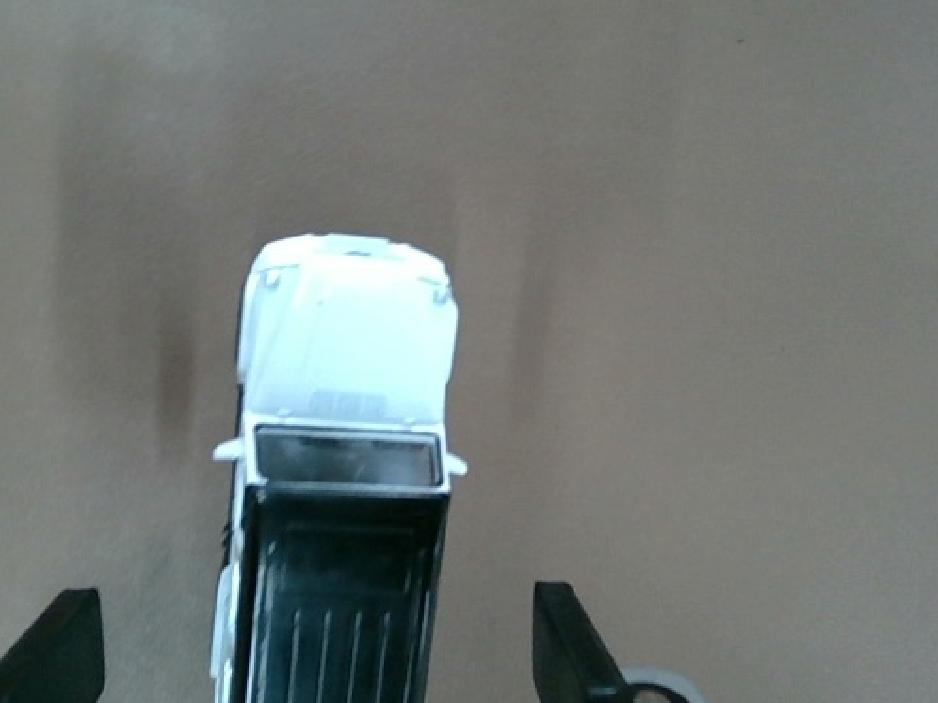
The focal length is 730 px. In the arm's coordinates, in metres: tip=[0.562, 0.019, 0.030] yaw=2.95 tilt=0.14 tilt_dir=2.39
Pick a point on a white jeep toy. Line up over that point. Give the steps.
White jeep toy: pixel (345, 507)
Spot straight below the gripper: (321, 601)
Error right in the image ≈ 0.005 m
Error up in the image ≈ 0.027 m
Image right, in the arm's axes = (cos(yaw), sin(yaw)) = (cos(2.95), sin(2.95)) = (-0.982, 0.190)
Image up, in the arm's axes = (-sin(yaw), cos(yaw)) = (-0.190, -0.982)
Move = error right * image right + error up * image up = 0.005 * (-0.982, 0.190) + 0.027 * (-0.190, -0.982) = (-0.010, -0.026) m
Goal = tip + move = (0.562, 0.019) + (-0.010, -0.026) = (0.552, -0.007) m
Length of the move = sqrt((-0.010)^2 + (-0.026)^2) = 0.028 m
Lined up before moving (within 0.02 m)? 0.028 >= 0.02, so no
